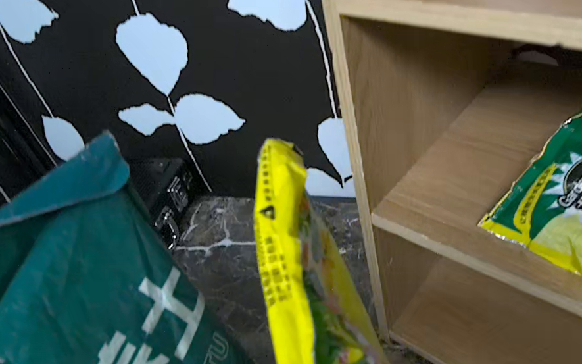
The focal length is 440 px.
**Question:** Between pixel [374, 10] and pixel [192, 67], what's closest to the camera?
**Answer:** Pixel [374, 10]

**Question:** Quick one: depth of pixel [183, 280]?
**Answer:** 21.0 centimeters

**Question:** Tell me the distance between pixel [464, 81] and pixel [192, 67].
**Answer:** 36.0 centimeters

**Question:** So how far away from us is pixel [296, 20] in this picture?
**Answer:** 52.0 centimeters

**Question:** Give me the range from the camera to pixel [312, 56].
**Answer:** 53.9 centimeters

